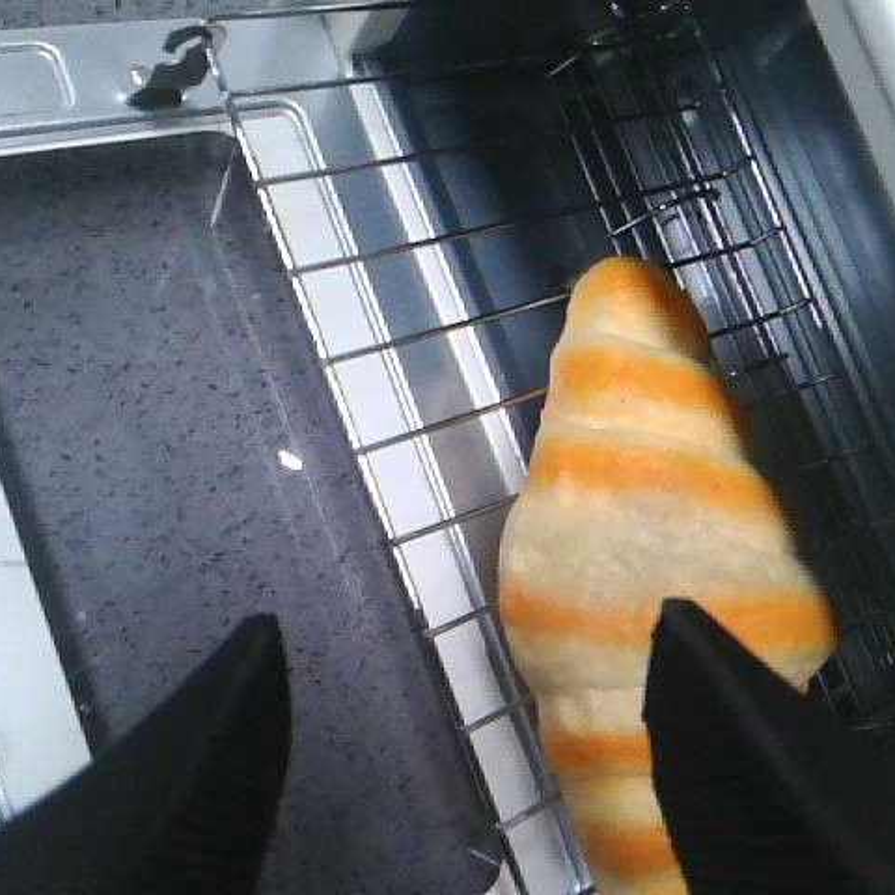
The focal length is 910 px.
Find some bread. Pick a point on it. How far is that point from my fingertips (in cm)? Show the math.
Where the fingertips would meet: pixel (482, 676), depth ≈ 11.7 cm
Bread: pixel (642, 508), depth ≈ 21.3 cm
Forward = object depth - fingertip depth = 21.3 - 11.7 = 9.6 cm
Right of the fingertips ≈ 3.8 cm
Down from the fingertips ≈ -1.3 cm
Total distance = sqrt(forward^2 + right^2 + down^2) = sqrt(9.6^2 + 3.8^2 + (-1.3)^2) = 10.4 cm
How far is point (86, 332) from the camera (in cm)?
25.8
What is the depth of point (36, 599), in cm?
21.0
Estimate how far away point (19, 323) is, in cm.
24.8
